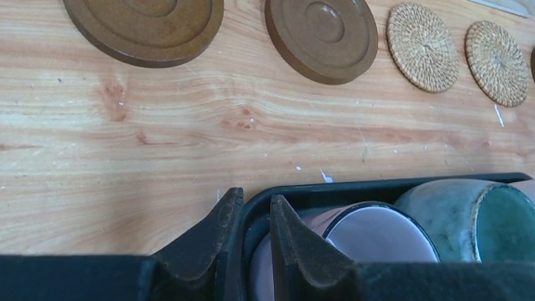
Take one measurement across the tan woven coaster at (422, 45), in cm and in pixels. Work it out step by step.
Actual span ≈ 9.7 cm
Edges: (404, 3), (440, 91)
Span in the image = √((440 - 404)² + (91 - 3)²) = 95 px
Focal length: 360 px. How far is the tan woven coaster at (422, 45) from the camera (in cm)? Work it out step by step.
Distance from the camera = focal length · actual span / span in the image = 360 · 9.7 / 95 = 36.8 cm
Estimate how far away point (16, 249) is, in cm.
19.2
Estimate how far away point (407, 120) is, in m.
0.339
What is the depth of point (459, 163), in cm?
35.6
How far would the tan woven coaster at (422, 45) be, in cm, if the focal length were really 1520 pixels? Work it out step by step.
Distance from the camera = focal length · actual span / span in the image = 1520 · 9.7 / 95 = 155.2 cm
